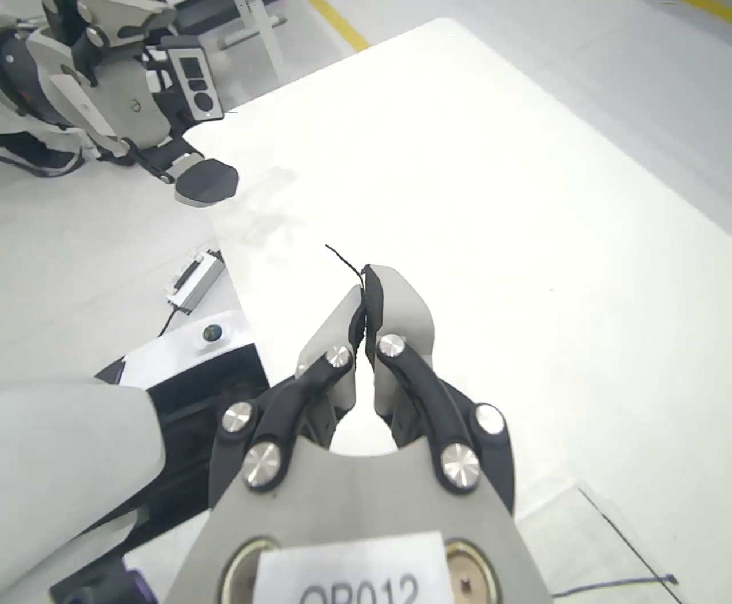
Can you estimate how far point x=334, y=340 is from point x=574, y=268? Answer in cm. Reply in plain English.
The distance from point x=574, y=268 to point x=334, y=340 is 34.7 cm.
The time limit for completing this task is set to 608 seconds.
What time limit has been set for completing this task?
The time limit is set to 608 seconds.
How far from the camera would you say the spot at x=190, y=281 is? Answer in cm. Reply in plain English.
The camera is separated from the spot at x=190, y=281 by 87.3 cm.
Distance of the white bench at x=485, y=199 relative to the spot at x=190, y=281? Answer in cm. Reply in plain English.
The direct distance between the spot at x=190, y=281 and the white bench at x=485, y=199 works out to 96.4 cm.
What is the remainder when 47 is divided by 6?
The remainder is 5.
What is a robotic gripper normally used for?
Grasping and holding objects
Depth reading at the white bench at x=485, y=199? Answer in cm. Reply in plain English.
The camera is separated from the white bench at x=485, y=199 by 36.0 cm.
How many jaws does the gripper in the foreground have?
Two jaws
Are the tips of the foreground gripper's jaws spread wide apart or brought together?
The tips of the jaws are brought together.
